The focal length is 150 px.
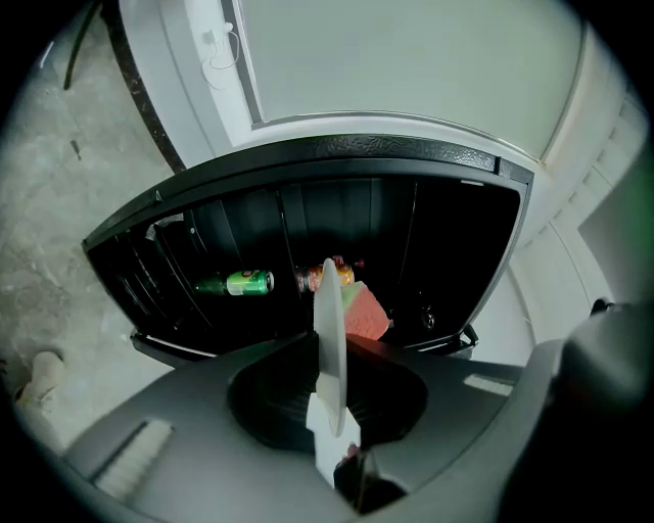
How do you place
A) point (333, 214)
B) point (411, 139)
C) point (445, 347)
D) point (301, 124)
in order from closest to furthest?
point (411, 139) < point (445, 347) < point (333, 214) < point (301, 124)

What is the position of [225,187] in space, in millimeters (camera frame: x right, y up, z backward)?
(-96, 66, -120)

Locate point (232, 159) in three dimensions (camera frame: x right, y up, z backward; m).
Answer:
(-0.085, 0.088, -0.110)

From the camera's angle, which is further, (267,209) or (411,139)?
(267,209)

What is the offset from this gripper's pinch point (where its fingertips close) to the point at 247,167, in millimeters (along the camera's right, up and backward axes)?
(-78, 133, -4)

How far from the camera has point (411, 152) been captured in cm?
10.9

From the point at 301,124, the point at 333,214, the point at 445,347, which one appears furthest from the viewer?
the point at 301,124

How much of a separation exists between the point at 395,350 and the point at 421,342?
302mm

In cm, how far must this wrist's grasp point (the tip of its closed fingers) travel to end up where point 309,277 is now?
25.9

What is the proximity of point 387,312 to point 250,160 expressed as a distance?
378mm

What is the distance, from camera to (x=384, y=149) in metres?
0.109

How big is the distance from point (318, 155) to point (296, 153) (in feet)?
0.058

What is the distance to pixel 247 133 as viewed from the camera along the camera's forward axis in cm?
54.9

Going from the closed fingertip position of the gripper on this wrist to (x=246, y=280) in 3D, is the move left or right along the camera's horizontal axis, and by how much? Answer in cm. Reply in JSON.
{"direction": "left", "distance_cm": 20.9}

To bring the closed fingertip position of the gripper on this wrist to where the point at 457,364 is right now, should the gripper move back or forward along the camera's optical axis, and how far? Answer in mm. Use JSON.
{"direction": "back", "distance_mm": 69}

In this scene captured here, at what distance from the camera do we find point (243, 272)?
36.5cm

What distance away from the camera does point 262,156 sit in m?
0.111

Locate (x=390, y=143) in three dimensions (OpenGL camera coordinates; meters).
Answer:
(0.052, 0.097, -0.106)

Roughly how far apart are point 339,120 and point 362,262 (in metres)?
0.627

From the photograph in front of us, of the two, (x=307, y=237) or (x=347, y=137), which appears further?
(x=307, y=237)

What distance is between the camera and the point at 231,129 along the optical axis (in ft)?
1.456

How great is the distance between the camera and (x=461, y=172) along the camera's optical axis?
114mm

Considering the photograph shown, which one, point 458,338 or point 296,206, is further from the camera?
point 296,206

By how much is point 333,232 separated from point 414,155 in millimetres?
358

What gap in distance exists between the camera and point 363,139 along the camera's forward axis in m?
0.105

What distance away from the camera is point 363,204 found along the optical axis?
42.4 cm

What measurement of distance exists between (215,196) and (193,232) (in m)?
0.467
